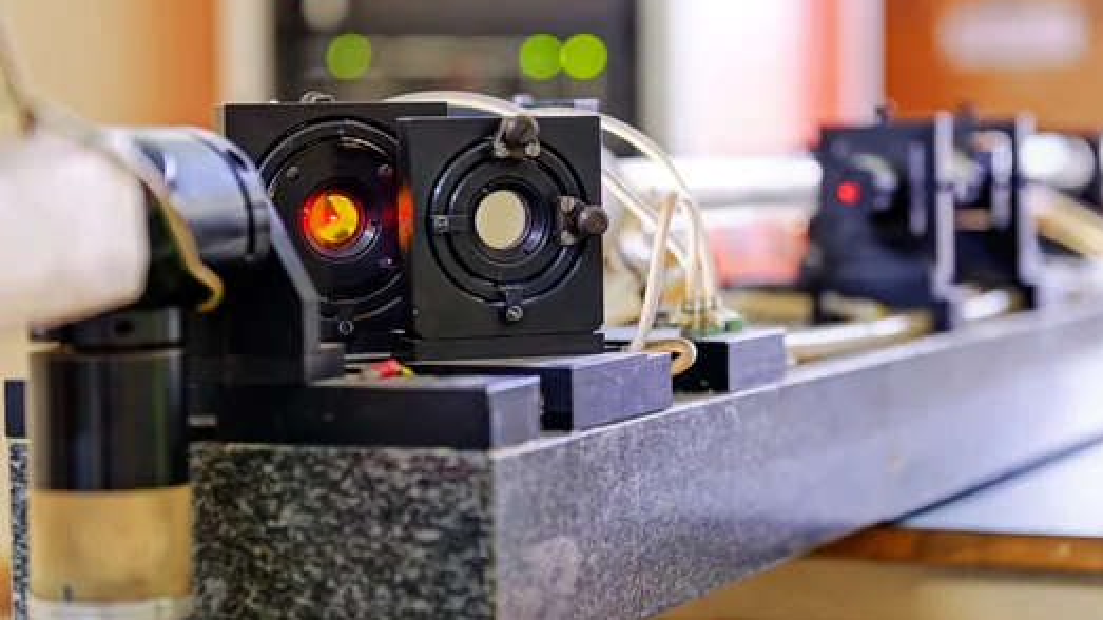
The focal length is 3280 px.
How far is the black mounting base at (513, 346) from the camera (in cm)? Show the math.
Opposite edges: (400, 350), (605, 342)
Real span ≈ 7.6 cm
Span in pixels = √((605 − 400)² + (350 − 342)²) = 205 px
Distance = focal length × real span / span in pixels = 3280 × 7.6 / 205 = 121.6 cm
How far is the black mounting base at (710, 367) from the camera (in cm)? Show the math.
Opposite edges: (607, 346), (786, 347)
Real span ≈ 7.3 cm
Span in pixels = √((786 − 607)² + (347 − 346)²) = 179 px
Distance = focal length × real span / span in pixels = 3280 × 7.3 / 179 = 133.8 cm
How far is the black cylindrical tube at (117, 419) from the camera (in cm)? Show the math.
Opposite edges: (30, 417), (186, 417)
Real span ≈ 5.0 cm
Span in pixels = 186 − 30 = 156 px
Distance = focal length × real span / span in pixels = 3280 × 5.0 / 156 = 105.1 cm
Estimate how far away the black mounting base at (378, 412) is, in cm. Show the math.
Opposite edges: (215, 415), (541, 412)
Real span ≈ 11.2 cm
Span in pixels = √((541 − 215)² + (415 − 412)²) = 326 px
Distance = focal length × real span / span in pixels = 3280 × 11.2 / 326 = 112.7 cm
